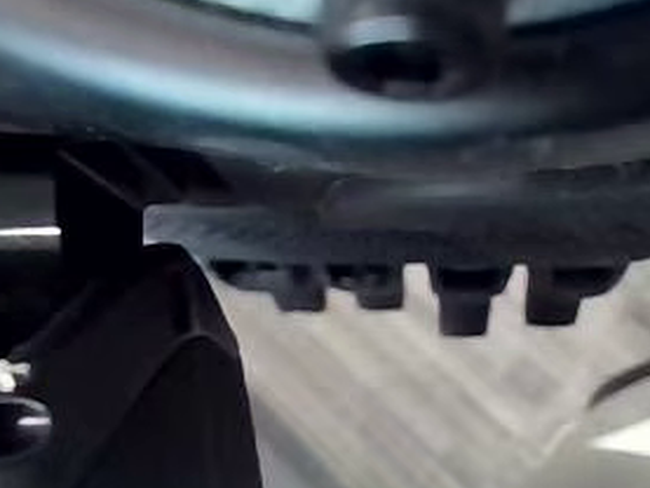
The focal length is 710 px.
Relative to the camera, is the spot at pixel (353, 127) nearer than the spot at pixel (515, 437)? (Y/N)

Y

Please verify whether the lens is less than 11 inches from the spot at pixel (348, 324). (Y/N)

N

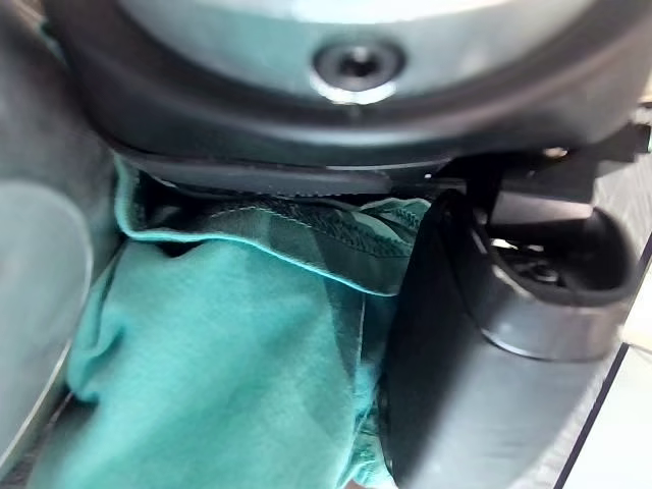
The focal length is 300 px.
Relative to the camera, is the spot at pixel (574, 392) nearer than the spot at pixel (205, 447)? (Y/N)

Y

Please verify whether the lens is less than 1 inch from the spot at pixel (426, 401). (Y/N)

N

